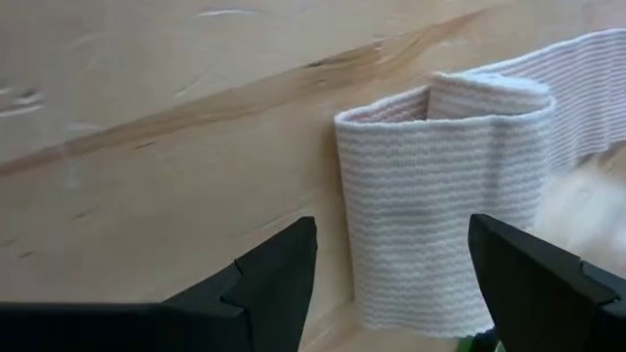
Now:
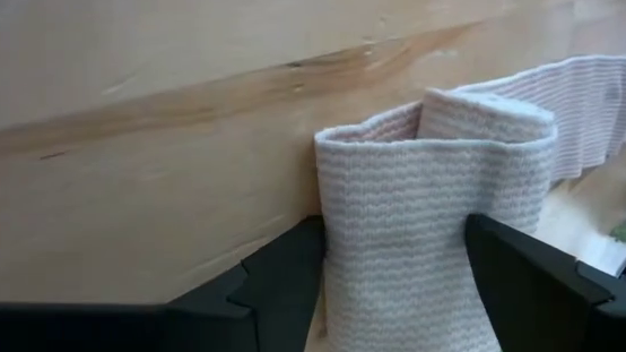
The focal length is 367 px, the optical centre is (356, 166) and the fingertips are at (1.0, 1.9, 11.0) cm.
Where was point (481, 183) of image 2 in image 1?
[489, 156]
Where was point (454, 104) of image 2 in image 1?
[455, 84]
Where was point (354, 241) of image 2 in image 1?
[370, 209]
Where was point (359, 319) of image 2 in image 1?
[379, 278]
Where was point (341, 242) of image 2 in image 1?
[359, 210]
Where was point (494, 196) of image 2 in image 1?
[499, 166]
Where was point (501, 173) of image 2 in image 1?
[504, 144]
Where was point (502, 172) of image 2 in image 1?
[505, 143]
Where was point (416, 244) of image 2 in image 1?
[428, 213]
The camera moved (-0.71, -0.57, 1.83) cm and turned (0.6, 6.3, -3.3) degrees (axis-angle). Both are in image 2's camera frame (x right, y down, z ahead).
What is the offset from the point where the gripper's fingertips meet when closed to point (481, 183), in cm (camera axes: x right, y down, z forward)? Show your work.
Match in image 1: (489, 156)
Lens distortion: small
Without the rotation = (489, 156) rotated by (-0.6, -6.3, 3.3) degrees = (445, 166)
Disparity in x = 445 - 481 = -36 px
Pixels from centre = 445 - 356 = 89 px
Depth = (focal length * move right - pixels from centre * move ahead) / disparity = (367 * (-0.71) - 89 * 1.83) / (-36) = (-260.57 - 162.87) / (-36) = -423.44 / (-36) = 11.8 cm
Right of the camera = (x - centre x) * depth / focal length = (481 - 356) * 11.8 / 367 = 4.0 cm
Down from the camera = (y - centre y) * depth / focal length = (183 - 166) * 11.8 / 367 = 0.5 cm
From the fingertips = (right, down, depth) - fingertips = (4.0, 0.5, 11.8) - (1.0, 1.9, 11.0) = (3.0, -1.4, 0.8) cm
If I closed now, would that point be between the fingertips? maybe
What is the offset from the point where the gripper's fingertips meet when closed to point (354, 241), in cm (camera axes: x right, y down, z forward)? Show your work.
Match in image 1: (370, 209)
Lens distortion: small
Without the rotation = (370, 209) rotated by (-0.6, -6.3, 3.3) degrees = (327, 213)
Disparity in y = 213 - 241 = -28 px
Pixels from centre = 213 - 166 = 47 px
Depth = (focal length * move down - pixels from centre * move ahead) / disparity = (367 * (-0.57) - 47 * 1.83) / (-28) = (-209.19 - 86.01) / (-28) = -295.2 / (-28) = 10.5 cm
Right of the camera = (x - centre x) * depth / focal length = (354 - 356) * 10.5 / 367 = -0.1 cm
Down from the camera = (y - centre y) * depth / focal length = (241 - 166) * 10.5 / 367 = 2.1 cm
From the fingertips = (right, down, depth) - fingertips = (-0.1, 2.1, 10.5) - (1.0, 1.9, 11.0) = (-1.1, 0.2, -0.5) cm
If I closed now, would that point be between the fingertips? yes
